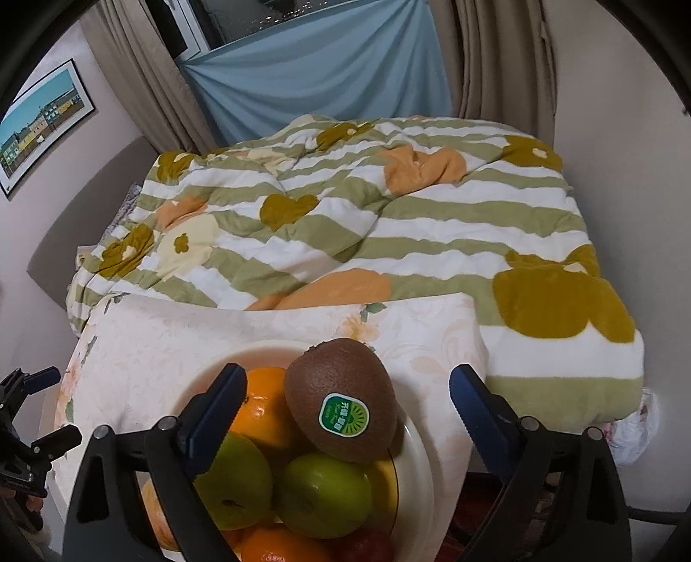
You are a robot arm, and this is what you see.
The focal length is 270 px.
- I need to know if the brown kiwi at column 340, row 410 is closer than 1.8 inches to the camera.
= No
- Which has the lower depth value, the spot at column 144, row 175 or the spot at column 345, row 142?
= spot at column 345, row 142
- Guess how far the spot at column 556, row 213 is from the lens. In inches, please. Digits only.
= 15.9
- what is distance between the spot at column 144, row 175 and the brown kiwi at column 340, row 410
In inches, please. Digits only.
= 70.5
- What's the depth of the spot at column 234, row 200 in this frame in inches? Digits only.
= 28.9
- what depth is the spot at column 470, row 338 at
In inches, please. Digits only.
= 6.4
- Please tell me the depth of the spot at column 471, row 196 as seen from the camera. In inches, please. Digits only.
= 20.3
